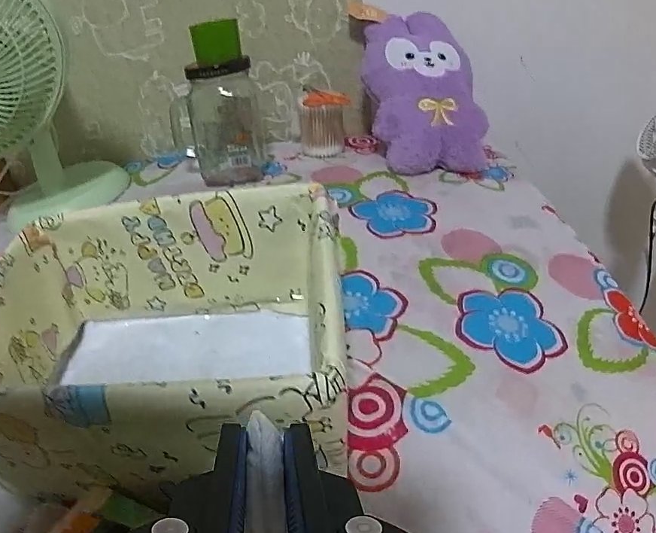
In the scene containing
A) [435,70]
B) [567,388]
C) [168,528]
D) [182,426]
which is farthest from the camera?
[435,70]

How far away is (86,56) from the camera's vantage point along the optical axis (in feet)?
1.737

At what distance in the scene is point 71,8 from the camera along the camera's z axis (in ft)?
1.596

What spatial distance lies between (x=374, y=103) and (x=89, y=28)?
0.391 m

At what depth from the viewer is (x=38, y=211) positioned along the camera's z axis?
0.472 m

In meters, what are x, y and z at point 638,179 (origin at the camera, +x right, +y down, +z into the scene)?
(0.568, -0.173, 0.696)

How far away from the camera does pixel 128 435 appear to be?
0.153 meters

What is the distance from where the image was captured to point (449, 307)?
0.320m

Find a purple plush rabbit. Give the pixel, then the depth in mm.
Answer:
(426,107), 485 mm

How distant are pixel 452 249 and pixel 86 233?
283 mm

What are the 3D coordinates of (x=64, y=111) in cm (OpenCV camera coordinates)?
(-36.9, -23.8, 56.6)

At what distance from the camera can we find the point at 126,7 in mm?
502

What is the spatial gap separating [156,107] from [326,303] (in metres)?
0.529

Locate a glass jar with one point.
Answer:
[224, 122]

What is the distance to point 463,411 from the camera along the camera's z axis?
24.6cm

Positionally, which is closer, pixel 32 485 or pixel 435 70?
pixel 32 485

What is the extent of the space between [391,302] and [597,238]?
63.8 cm

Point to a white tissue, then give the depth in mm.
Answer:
[265, 475], 102 mm

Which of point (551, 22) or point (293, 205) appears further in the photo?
point (551, 22)

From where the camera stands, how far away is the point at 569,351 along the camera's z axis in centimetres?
27.9
